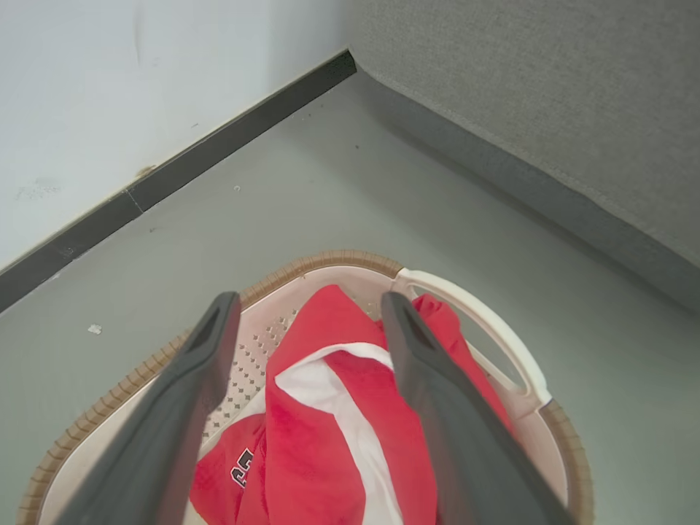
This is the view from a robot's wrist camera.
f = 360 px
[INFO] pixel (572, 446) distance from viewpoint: 19 cm
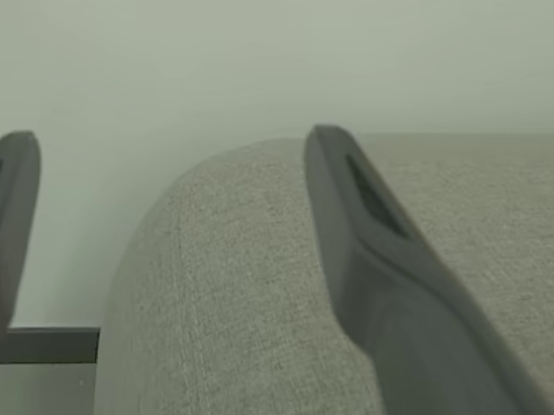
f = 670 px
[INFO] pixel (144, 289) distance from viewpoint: 32 cm
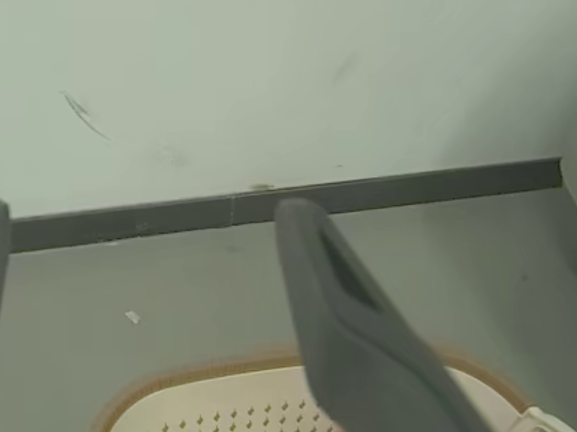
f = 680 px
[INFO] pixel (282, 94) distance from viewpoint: 68 cm
